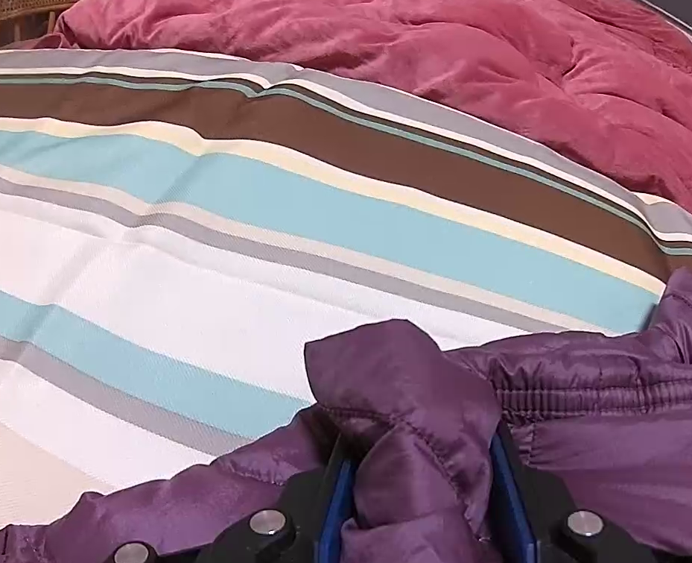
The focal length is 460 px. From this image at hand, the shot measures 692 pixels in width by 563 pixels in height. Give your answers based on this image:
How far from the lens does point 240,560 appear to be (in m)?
0.063

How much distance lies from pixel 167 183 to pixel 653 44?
1.808m

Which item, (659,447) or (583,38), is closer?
(659,447)

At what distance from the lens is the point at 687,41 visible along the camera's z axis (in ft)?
4.319

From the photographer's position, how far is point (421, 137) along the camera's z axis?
9.83 inches

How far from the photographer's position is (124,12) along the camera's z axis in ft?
1.377

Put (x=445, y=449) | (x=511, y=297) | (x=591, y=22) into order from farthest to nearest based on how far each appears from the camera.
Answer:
(x=591, y=22), (x=511, y=297), (x=445, y=449)

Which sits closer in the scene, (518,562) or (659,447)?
(518,562)

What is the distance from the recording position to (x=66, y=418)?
0.118 m

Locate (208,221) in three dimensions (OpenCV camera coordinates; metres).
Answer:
(-0.056, -0.025, 0.180)

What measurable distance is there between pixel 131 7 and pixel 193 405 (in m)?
0.508

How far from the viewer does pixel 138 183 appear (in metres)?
0.194

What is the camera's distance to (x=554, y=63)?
0.538m

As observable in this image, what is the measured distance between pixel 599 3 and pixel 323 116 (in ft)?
5.717

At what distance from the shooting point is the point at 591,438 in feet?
0.388

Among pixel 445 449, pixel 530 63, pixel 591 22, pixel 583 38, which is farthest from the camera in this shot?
pixel 591 22

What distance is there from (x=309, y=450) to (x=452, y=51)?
414mm

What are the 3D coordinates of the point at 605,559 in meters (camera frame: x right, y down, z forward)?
(0.040, 0.043, 0.054)

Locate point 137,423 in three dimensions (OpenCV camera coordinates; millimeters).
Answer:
(-63, 40, 122)

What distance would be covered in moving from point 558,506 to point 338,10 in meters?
0.515

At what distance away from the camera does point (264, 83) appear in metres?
0.271

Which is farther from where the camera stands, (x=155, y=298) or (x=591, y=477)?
(x=155, y=298)

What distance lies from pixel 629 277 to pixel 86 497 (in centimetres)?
23.9
